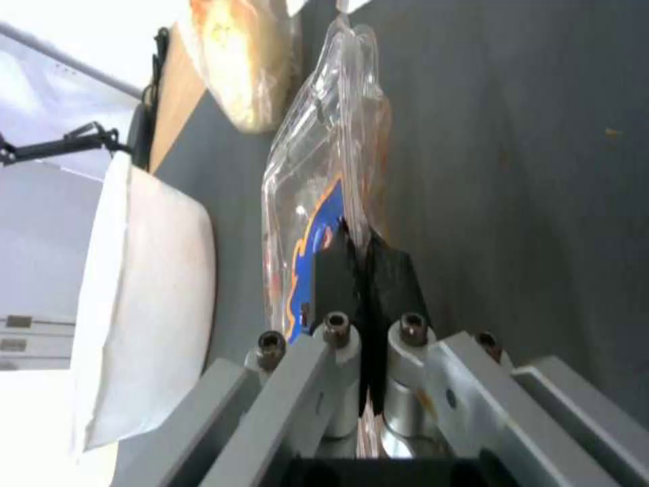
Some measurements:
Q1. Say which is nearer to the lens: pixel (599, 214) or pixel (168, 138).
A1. Pixel (599, 214).

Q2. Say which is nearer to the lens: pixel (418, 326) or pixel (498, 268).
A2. Pixel (418, 326).

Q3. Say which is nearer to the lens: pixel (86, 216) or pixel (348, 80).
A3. Pixel (348, 80).

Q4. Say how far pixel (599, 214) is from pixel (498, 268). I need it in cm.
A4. 3.4 centimeters.

